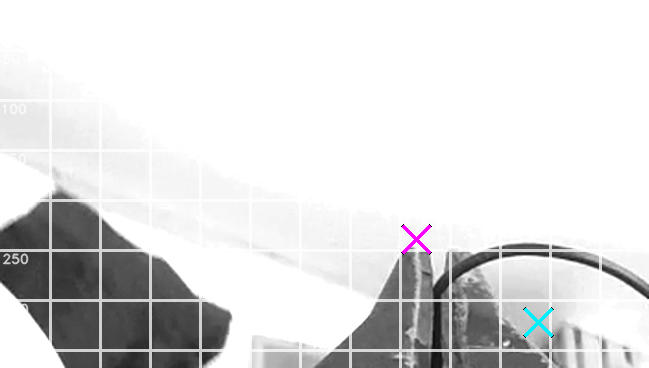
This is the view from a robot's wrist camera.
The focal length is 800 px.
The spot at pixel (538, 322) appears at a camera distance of 0.813 m.
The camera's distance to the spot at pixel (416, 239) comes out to 0.777 m.
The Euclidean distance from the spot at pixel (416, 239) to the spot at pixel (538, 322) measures 0.164 m.
